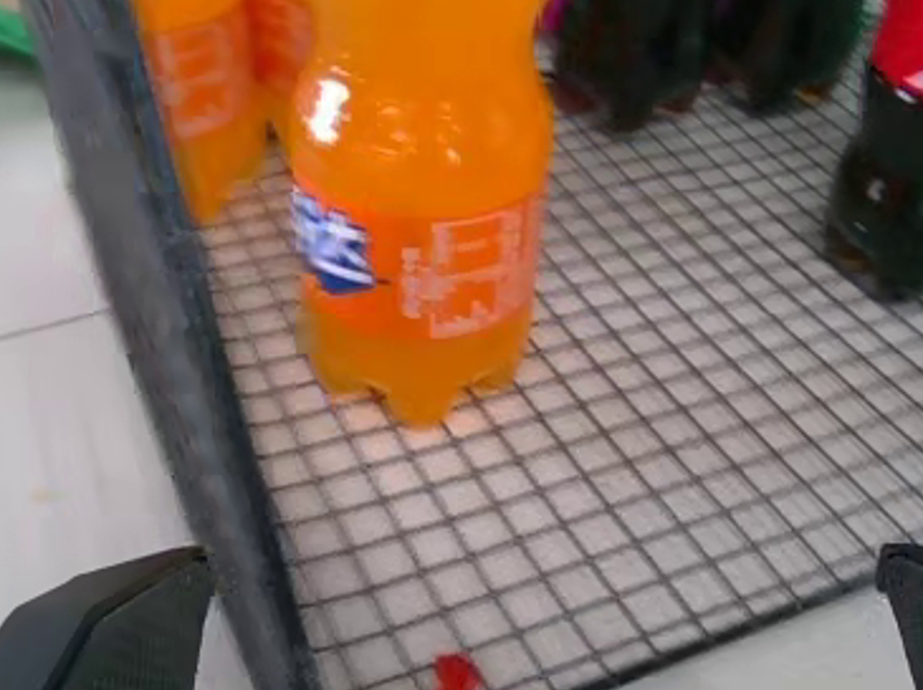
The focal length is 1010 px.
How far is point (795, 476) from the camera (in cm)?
26.2
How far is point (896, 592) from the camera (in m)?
0.099
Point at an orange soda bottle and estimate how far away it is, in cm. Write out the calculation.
Position in the image: (421, 150)
Opposite edges: (286, 146), (549, 152)
Size in the image = √((549 − 286)² + (152 − 146)²) = 263 px
Actual size ≈ 5.9 cm
Distance from the camera = focal length × actual size ÷ size in the image = 1010 × 5.9 ÷ 263 = 22.7 cm
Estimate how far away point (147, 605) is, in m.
0.086
